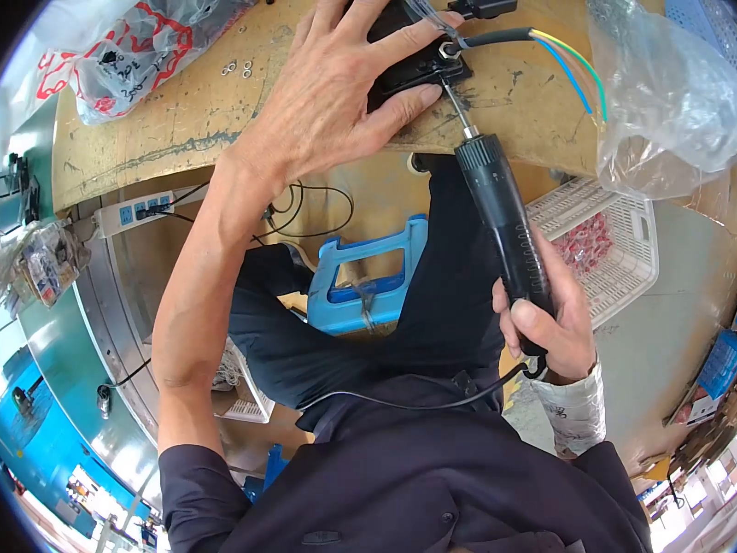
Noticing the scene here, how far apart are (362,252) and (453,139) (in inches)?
24.21

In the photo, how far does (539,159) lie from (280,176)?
202 mm

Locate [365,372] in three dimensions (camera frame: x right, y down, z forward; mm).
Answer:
(-6, 152, 429)

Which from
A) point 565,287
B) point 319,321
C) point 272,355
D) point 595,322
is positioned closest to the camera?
point 565,287

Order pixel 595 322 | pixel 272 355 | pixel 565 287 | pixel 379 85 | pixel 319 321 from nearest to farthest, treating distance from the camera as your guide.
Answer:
1. pixel 379 85
2. pixel 565 287
3. pixel 272 355
4. pixel 319 321
5. pixel 595 322

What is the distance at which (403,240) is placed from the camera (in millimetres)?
794

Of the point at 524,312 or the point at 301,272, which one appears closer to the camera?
the point at 524,312

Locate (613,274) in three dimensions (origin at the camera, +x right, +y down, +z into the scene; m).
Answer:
(0.985, -0.009, 0.828)

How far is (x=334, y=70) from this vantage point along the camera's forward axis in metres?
0.13

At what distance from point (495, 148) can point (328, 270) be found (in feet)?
2.05

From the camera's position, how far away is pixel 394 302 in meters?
0.54

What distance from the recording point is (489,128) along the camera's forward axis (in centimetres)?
18.6

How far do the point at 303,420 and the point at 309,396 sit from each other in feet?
0.15

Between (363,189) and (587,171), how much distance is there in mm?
828

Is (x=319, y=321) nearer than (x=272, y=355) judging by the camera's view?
No

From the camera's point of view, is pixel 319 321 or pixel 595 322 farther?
pixel 595 322

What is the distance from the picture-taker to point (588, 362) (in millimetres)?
185

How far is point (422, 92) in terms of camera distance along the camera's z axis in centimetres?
16.3

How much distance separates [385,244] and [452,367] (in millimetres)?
464

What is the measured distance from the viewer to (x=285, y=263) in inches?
32.76

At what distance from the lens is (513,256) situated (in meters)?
0.20

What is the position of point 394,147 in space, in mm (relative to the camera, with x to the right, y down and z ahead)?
(18, -98, 200)

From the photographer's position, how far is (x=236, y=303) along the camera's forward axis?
0.50 metres
